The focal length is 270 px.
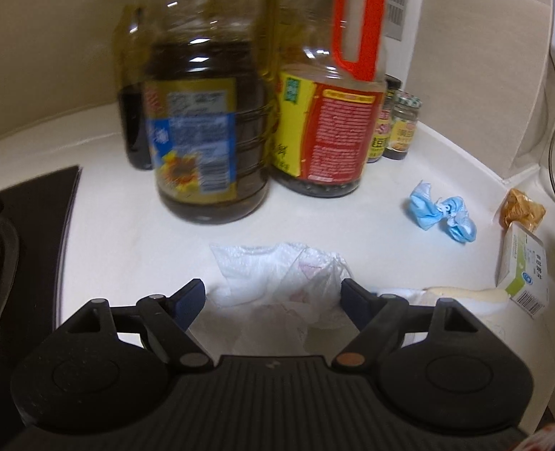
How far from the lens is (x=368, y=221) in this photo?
26.3cm

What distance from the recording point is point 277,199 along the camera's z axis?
273 millimetres

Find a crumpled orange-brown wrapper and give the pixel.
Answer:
(522, 208)

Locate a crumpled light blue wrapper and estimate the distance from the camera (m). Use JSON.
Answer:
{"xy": [441, 214], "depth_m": 0.251}

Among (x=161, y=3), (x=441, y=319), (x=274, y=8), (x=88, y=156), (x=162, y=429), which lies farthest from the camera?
(x=88, y=156)

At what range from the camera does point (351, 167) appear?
256 mm

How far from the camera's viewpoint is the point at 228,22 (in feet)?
0.462

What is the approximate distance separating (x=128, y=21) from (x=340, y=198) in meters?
0.301

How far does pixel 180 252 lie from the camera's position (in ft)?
0.683

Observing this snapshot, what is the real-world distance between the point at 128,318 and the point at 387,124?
0.353 metres

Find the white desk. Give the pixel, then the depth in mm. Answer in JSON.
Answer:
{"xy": [108, 221], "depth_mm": 223}

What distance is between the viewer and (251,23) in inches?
5.97

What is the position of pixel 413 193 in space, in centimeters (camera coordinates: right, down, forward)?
(14.1, -3.3, 25.0)

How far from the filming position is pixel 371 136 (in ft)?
0.798

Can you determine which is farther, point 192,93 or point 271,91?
point 271,91

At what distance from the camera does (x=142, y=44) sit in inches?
7.71

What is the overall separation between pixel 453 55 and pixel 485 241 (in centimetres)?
27.4

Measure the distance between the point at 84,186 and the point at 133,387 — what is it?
303 mm

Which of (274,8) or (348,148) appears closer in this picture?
(274,8)

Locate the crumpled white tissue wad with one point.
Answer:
[280,278]

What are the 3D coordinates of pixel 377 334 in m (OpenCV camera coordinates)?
(0.030, 0.033, 0.073)
